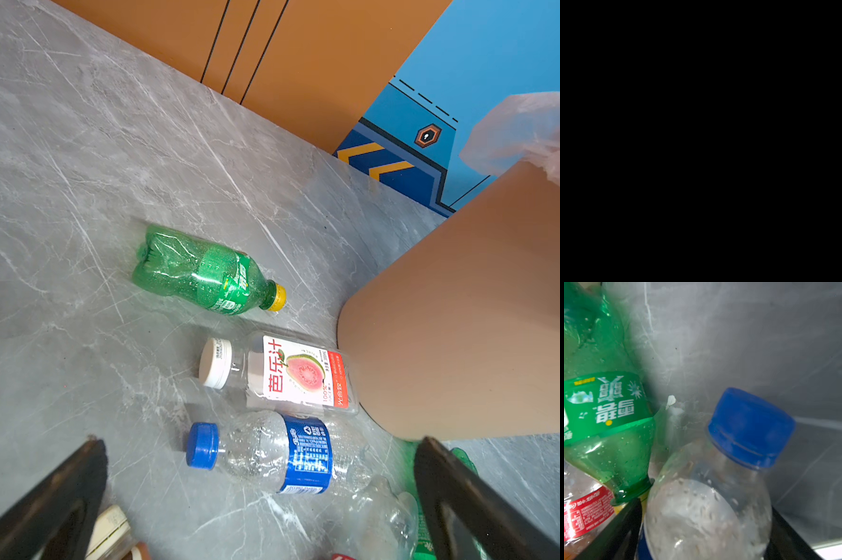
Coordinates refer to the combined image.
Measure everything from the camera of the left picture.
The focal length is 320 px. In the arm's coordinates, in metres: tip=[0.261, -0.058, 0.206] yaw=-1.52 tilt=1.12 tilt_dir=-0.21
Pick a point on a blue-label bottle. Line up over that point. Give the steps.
Blue-label bottle: pixel (292, 454)
Where the gripper would land: (132, 487)
Error right in the picture: about 0.105 m
Error up in the picture: about 0.020 m
Picture right, in the arm's axes = (cos(yaw), sin(yaw)) = (cos(-1.52), sin(-1.52)) = (0.051, -0.999)
Picture up, in the arm's axes = (-sin(yaw), cos(yaw)) = (0.999, 0.051)
Move = error right * picture right + error up * picture up = 0.105 * (0.051, -0.999) + 0.020 * (0.999, 0.051) = (0.025, -0.104) m
Goal = tip + move = (0.261, -0.058) + (0.025, -0.104) = (0.286, -0.162) m
Length of the move = sqrt(0.025^2 + (-0.104)^2) = 0.107 m
Lined up before moving (within 0.02 m)? 0.107 >= 0.02, so no
